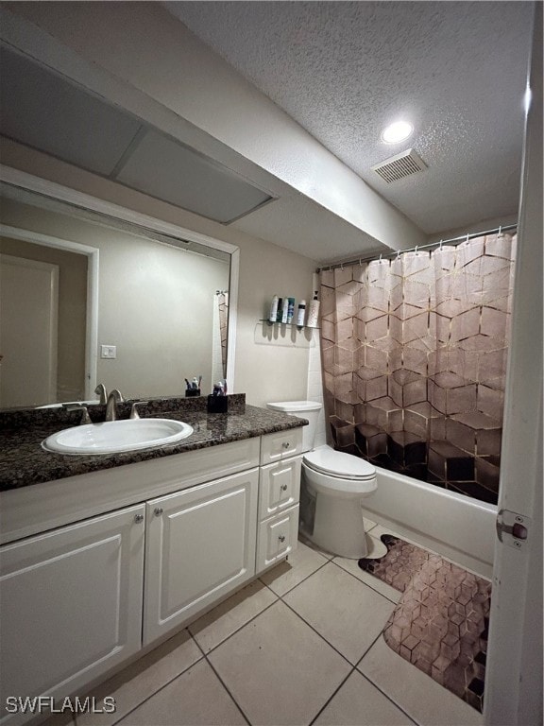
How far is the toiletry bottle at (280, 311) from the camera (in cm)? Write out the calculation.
Endpoints: (280, 297), (278, 322)
Actual size ≈ 18.1 cm
Apparent size = sqrt((280 - 278)^2 + (322 - 297)^2) = 25 px
Focal length ≈ 260 px
Distance from the camera = focal length * actual size / apparent size = 260 * 18.1 / 25 = 188.2 cm
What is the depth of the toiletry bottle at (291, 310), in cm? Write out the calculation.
Endpoints: (291, 297), (290, 323)
Actual size ≈ 19.0 cm
Apparent size = sqrt((291 - 290)^2 + (323 - 297)^2) = 26 px
Distance from the camera = focal length * actual size / apparent size = 260 * 19.0 / 26 = 190.0 cm
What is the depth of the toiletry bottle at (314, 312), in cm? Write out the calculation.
Endpoints: (315, 290), (312, 328)
Actual size ≈ 29.7 cm
Apparent size = sqrt((315 - 312)^2 + (328 - 290)^2) = 38 px
Distance from the camera = focal length * actual size / apparent size = 260 * 29.7 / 38 = 203.2 cm
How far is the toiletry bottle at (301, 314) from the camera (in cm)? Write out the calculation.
Endpoints: (302, 300), (300, 328)
Actual size ≈ 21.7 cm
Apparent size = sqrt((302 - 300)^2 + (328 - 300)^2) = 28 px
Distance from the camera = focal length * actual size / apparent size = 260 * 21.7 / 28 = 201.5 cm
